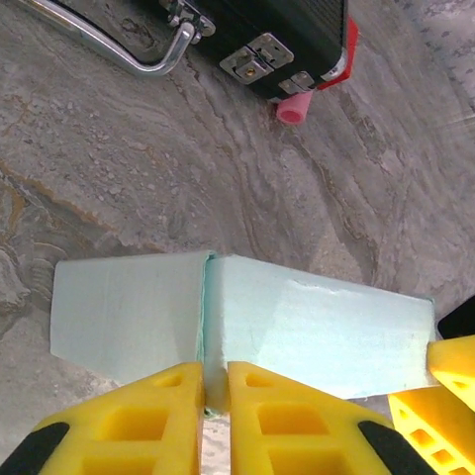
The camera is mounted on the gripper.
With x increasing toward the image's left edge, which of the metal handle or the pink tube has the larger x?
the metal handle
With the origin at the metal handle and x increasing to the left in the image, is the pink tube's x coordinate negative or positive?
negative
